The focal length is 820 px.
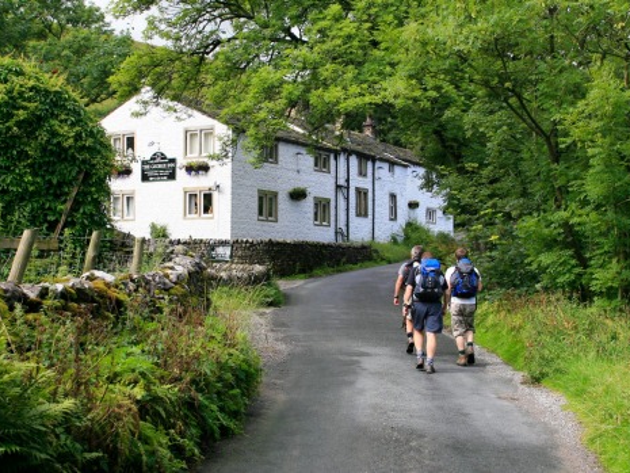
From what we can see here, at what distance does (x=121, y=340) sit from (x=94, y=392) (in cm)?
188

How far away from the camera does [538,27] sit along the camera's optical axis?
1497 cm

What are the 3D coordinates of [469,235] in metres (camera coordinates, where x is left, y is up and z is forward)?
(-3.85, 0.03, 20.49)

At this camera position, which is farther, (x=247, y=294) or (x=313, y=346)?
(x=247, y=294)

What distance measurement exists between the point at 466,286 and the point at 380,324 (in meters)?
5.30

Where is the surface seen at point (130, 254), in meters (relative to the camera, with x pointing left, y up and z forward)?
(3.36, -0.32, 14.95)

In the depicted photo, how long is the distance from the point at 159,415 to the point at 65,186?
747 cm

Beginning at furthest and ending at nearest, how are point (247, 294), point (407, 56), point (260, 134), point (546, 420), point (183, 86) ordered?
1. point (183, 86)
2. point (260, 134)
3. point (247, 294)
4. point (407, 56)
5. point (546, 420)

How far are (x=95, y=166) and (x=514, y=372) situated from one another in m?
7.91

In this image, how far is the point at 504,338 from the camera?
1589 cm

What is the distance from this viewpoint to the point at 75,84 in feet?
148

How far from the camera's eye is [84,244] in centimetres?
1389

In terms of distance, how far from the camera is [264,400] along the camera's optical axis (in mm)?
10799

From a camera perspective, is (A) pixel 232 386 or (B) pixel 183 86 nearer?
(A) pixel 232 386

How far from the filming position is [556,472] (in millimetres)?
7728

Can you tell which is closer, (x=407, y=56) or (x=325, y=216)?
(x=407, y=56)

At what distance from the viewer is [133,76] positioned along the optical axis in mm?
27945

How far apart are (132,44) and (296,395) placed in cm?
3783

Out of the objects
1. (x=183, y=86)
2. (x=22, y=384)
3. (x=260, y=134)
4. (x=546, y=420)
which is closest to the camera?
(x=22, y=384)

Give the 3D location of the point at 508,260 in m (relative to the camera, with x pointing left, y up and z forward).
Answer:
(-4.39, -0.55, 18.63)

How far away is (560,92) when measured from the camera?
1513 centimetres

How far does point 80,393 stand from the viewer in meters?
6.31

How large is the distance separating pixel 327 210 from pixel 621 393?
36.3 m
